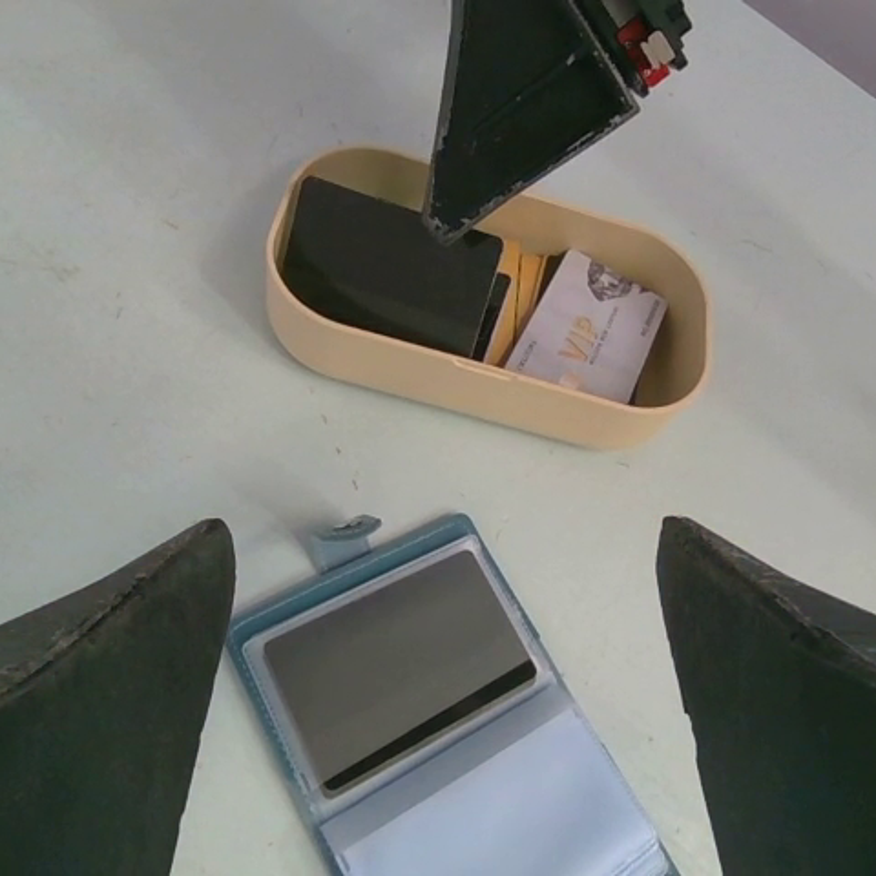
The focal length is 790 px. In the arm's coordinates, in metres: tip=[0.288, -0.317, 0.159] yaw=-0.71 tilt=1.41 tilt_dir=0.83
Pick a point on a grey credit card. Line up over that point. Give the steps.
Grey credit card: pixel (396, 667)
Going straight down, the gripper lands at: (354, 694)
Error right in the picture ≈ 0.014 m
Error up in the picture ≈ 0.010 m
Picture right, in the arm's axes = (cos(yaw), sin(yaw)) = (cos(-0.71), sin(-0.71)) = (0.758, -0.652)
Picture up, in the arm's axes = (-sin(yaw), cos(yaw)) = (0.652, 0.758)
Move = error right · picture right + error up · picture up = 0.014 · (0.758, -0.652) + 0.010 · (0.652, 0.758) = (0.017, -0.002) m
Goal = tip + move = (0.288, -0.317) + (0.017, -0.002) = (0.305, -0.319) m
Distance to move = √(0.017² + (-0.002)²) = 0.017 m
Lined up before moving (within 0.02 m)? 0.017 < 0.02, so yes
